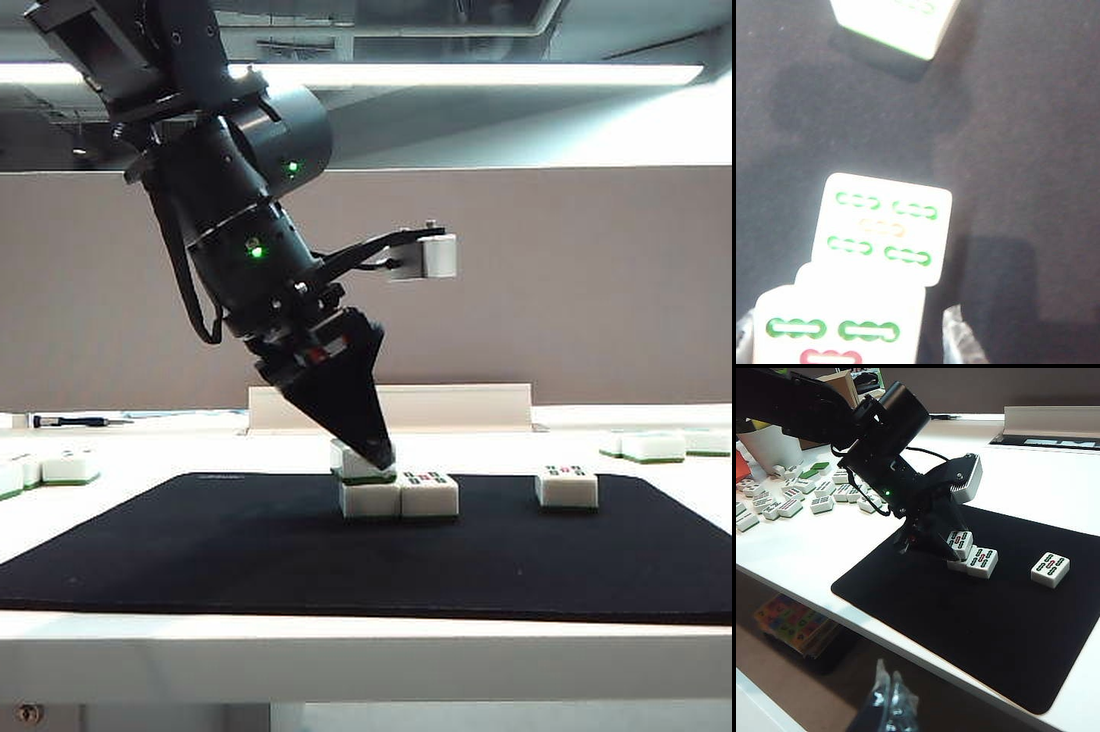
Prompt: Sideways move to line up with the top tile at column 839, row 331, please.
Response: The left/right displacement of the top tile at column 839, row 331 relative to the tool tip is 0.1 inches left.

